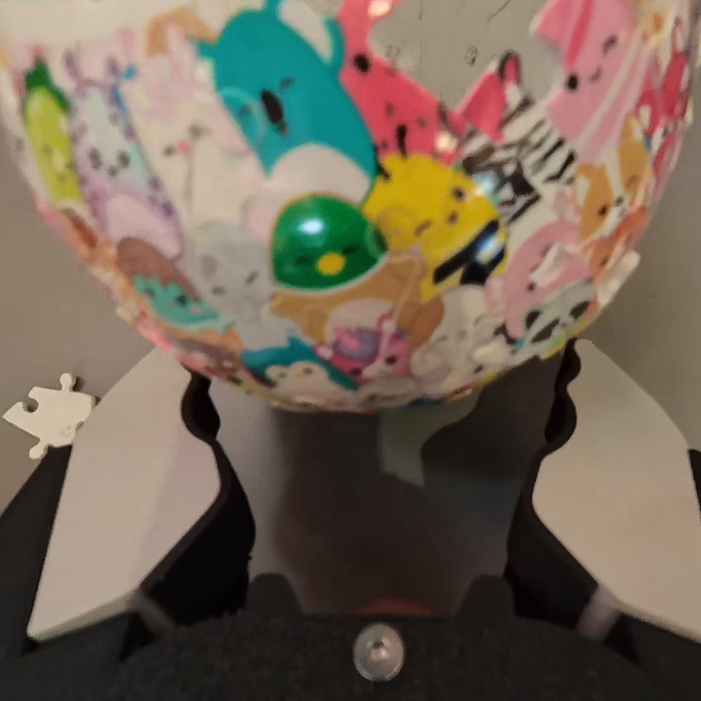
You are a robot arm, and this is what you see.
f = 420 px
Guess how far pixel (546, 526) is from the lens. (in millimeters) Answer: The depth is 64 millimeters.
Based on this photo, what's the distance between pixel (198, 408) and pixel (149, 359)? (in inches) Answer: Close to 0.9 inches.
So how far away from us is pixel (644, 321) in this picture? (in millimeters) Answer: Depth: 140 millimeters.
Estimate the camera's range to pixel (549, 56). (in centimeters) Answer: It's roughly 4.4 centimeters from the lens.
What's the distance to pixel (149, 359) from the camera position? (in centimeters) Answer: Somewhere near 10.9 centimeters.
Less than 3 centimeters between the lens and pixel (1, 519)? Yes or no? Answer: No
